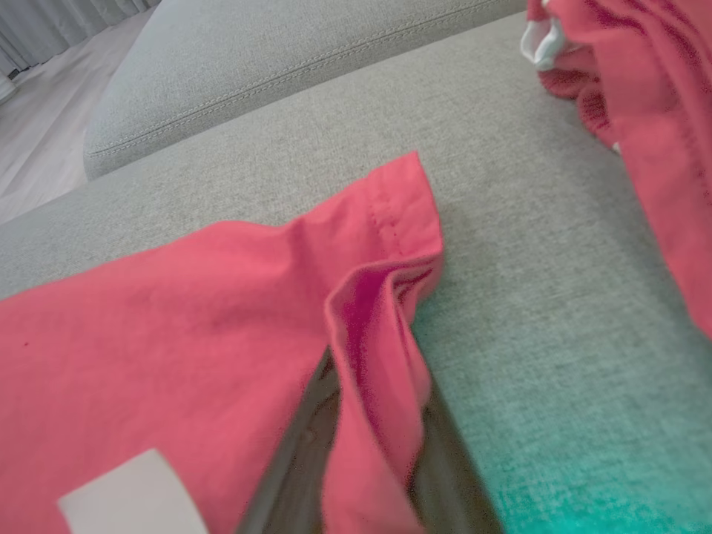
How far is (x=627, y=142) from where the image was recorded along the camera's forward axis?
85 millimetres

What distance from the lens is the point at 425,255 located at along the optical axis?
94 mm

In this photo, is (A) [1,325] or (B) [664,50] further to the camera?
(A) [1,325]

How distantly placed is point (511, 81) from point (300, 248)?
5.21 inches

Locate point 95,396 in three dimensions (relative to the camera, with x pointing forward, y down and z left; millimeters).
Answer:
(102, 37, 74)

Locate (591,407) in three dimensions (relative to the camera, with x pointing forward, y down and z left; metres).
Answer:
(0.075, 0.031, -0.051)

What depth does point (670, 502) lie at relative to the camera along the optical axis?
0.061m

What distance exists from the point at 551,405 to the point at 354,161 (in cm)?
12.0

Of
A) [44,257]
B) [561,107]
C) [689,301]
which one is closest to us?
[689,301]

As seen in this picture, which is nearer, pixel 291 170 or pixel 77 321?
pixel 77 321

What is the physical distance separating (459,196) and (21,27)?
4110 mm

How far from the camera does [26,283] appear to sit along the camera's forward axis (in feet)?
0.585

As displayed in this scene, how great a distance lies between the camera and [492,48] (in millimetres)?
206

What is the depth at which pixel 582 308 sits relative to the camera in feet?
0.293

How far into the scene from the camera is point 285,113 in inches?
8.87

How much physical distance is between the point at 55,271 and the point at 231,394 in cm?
14.2

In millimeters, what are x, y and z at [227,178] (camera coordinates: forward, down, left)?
(182, -43, 62)

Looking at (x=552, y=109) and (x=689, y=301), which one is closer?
(x=689, y=301)

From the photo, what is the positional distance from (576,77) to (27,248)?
283 mm

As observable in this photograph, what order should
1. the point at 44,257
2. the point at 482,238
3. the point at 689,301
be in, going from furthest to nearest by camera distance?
the point at 44,257
the point at 482,238
the point at 689,301

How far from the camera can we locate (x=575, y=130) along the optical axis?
133mm

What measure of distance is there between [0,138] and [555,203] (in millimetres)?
2729

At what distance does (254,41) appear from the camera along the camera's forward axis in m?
0.396
